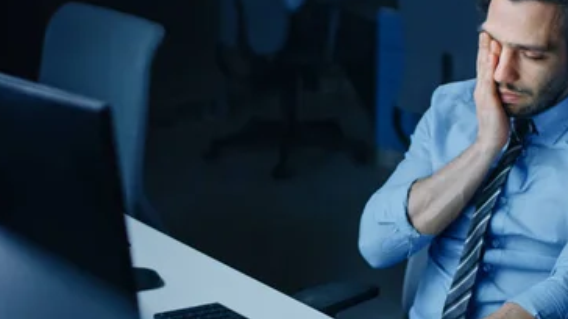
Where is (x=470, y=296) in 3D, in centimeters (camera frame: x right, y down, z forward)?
(30, 22, 153)

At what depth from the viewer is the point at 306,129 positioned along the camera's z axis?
14.7ft

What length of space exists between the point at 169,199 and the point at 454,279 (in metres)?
2.53

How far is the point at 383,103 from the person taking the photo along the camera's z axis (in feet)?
13.1

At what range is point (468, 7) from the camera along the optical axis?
2.95 meters

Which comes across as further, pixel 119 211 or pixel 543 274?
pixel 543 274

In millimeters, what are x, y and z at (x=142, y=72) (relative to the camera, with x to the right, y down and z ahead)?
(-289, -177, 2013)

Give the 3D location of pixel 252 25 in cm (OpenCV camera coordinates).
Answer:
(-13, -55, 405)

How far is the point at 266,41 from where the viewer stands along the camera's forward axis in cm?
404

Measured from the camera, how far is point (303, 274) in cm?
325

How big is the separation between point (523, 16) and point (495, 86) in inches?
4.8

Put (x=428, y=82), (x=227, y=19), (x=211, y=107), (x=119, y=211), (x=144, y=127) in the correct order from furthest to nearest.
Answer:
(x=211, y=107)
(x=227, y=19)
(x=428, y=82)
(x=144, y=127)
(x=119, y=211)

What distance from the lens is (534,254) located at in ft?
5.08

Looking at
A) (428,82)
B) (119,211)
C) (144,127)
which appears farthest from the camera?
(428,82)

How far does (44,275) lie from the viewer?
111cm

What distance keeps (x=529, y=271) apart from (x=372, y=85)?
3.18 metres

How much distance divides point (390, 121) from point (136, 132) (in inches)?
77.3

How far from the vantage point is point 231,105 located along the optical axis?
5.29 metres

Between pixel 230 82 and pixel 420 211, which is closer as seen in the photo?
pixel 420 211

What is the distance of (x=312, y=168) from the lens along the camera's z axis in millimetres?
4346

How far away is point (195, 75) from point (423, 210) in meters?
3.62

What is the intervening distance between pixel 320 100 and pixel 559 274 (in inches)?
158

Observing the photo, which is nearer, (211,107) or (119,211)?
(119,211)
